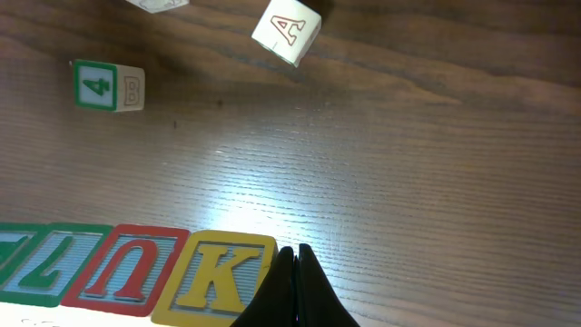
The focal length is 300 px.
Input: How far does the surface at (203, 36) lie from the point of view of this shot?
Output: About 20.1 centimeters
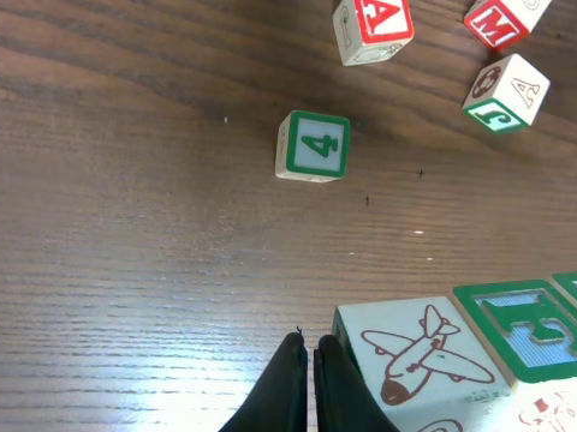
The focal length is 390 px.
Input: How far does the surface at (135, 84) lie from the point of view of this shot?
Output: About 19.6 centimeters
